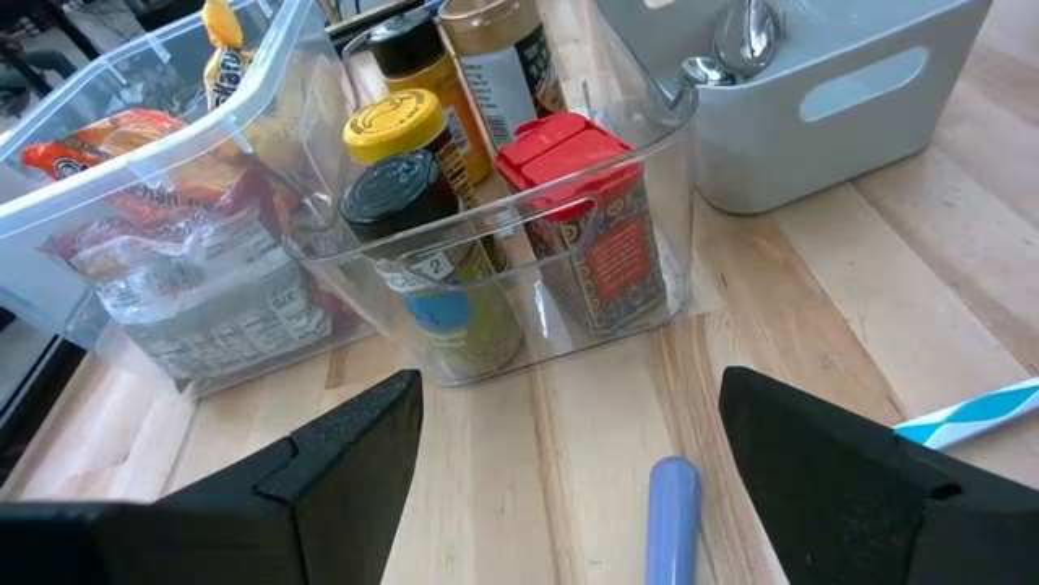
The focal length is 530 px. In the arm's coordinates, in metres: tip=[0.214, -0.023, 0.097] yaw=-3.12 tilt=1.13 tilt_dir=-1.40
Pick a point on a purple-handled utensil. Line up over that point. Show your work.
Purple-handled utensil: pixel (674, 504)
Spot straight below the gripper: (646, 553)
Offset right in the picture ≈ 0.013 m
Offset up in the picture ≈ 0.015 m
Picture right, in the arm's axes = (cos(yaw), sin(yaw)) = (cos(-3.12), sin(-3.12)) = (-1.000, -0.022)
Picture up, in the arm's axes = (-sin(yaw), cos(yaw)) = (0.022, -1.000)
Move = offset right * picture right + offset up * picture up = 0.013 * (-1.000, -0.022) + 0.015 * (0.022, -1.000) = (-0.013, -0.015) m
Target = tip + move = (0.214, -0.023) + (-0.013, -0.015) = (0.201, -0.038) m
Length of the move = sqrt((-0.013)^2 + (-0.015)^2) = 0.01985 m
Lined up already (within 0.02 m)? 0.01985 < 0.02, so yes
